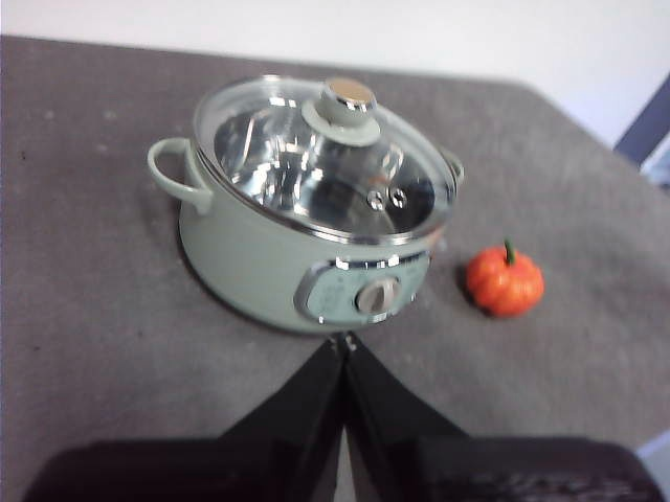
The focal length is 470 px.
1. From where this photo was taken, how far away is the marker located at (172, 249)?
No marker in view, so I can't say.
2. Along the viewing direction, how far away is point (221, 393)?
Roughly 386 millimetres.
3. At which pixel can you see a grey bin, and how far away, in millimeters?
I can't see the grey bin here.
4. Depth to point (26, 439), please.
Roughly 324 millimetres.
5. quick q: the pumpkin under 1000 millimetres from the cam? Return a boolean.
True
